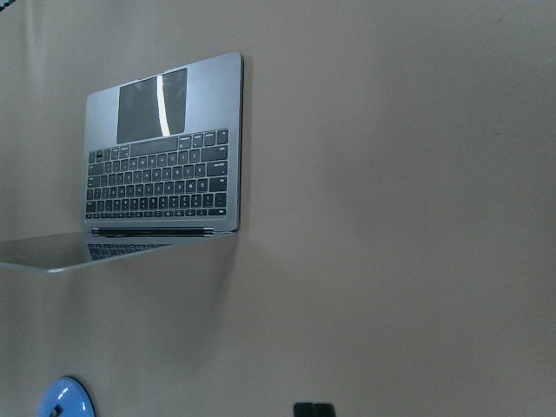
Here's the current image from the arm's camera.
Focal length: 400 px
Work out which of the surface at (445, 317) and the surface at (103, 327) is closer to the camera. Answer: surface at (445, 317)
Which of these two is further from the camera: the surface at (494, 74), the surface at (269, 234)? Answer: surface at (269, 234)
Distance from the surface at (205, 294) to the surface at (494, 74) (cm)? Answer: 36.9
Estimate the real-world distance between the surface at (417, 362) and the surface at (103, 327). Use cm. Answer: 43.6
